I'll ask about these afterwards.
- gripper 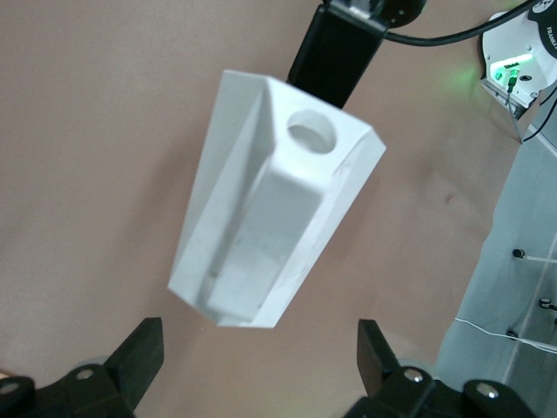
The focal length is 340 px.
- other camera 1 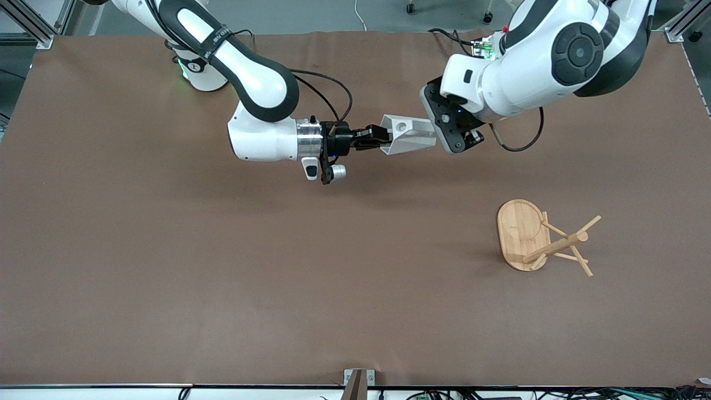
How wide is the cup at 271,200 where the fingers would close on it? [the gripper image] Approx. 9.1 cm.
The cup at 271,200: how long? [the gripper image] Approx. 13.8 cm.
